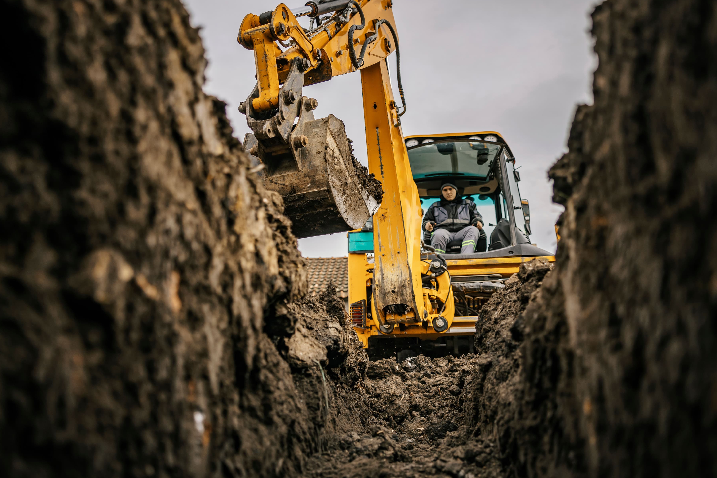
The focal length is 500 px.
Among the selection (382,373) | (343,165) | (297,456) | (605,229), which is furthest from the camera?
(382,373)

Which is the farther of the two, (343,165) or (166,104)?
(343,165)

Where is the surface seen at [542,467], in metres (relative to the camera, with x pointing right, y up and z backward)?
(0.51, -0.63, -1.37)

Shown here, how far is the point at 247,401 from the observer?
1.48m

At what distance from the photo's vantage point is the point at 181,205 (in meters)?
1.14

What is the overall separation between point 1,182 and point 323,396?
5.47ft

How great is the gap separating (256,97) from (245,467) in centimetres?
250

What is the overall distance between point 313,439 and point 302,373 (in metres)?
0.27

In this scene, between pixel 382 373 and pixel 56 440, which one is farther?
pixel 382 373

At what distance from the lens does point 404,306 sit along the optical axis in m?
4.76

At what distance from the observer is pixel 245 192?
159 cm

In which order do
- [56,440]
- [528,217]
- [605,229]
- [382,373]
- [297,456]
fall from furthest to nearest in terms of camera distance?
[528,217], [382,373], [297,456], [605,229], [56,440]

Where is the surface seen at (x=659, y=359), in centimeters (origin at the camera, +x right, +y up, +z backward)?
(52, -21, -85)

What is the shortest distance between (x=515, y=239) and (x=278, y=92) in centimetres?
430

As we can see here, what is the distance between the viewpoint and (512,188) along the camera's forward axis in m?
6.82

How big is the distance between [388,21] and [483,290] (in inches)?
124

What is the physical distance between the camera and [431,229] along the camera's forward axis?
665cm

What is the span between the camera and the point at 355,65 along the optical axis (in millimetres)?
4203

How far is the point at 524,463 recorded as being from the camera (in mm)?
1514

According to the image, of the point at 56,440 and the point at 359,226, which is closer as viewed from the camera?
the point at 56,440

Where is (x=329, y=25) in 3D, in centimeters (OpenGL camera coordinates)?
(-24, 176, -407)

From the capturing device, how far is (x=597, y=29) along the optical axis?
1.21 meters

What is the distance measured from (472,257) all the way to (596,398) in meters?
5.06
